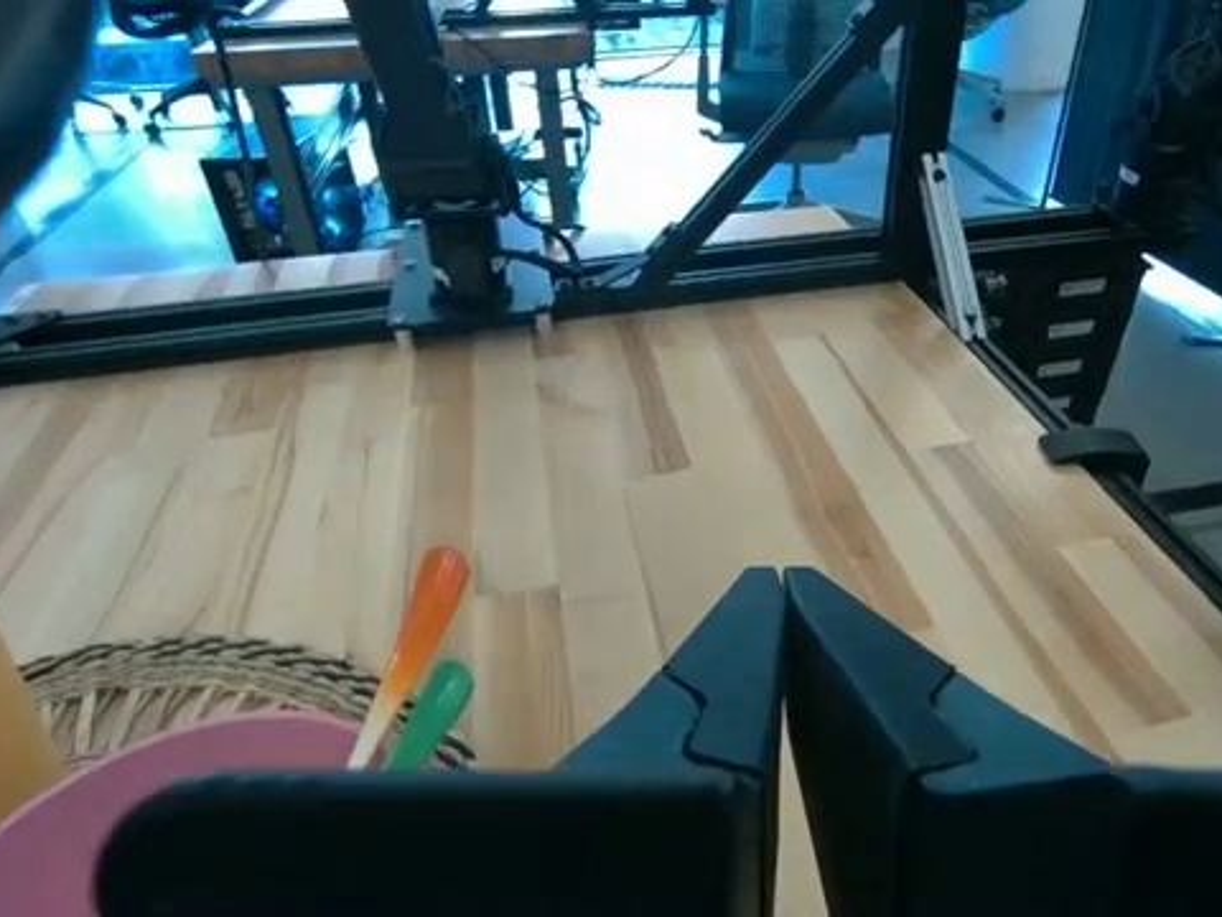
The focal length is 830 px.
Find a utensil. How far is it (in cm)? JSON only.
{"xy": [444, 571], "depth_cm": 27.8}
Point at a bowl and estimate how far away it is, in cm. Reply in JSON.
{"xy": [21, 874], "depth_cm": 24.8}
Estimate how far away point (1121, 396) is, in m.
2.149
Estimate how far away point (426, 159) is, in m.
0.550
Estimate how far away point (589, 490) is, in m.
0.492
